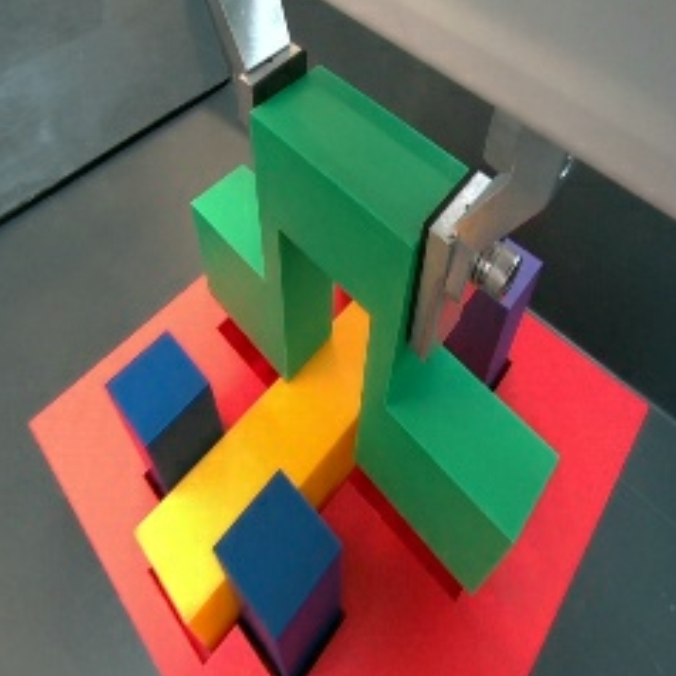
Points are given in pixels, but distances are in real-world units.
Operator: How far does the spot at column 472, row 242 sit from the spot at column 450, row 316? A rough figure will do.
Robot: 3 centimetres
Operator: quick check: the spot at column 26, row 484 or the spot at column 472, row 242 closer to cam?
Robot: The spot at column 472, row 242
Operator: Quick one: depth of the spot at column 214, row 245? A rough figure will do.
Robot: 19 centimetres
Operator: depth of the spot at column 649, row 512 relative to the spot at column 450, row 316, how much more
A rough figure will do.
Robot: 13 centimetres
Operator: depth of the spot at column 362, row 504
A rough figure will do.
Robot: 20 centimetres
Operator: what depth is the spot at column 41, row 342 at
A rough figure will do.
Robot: 31 centimetres
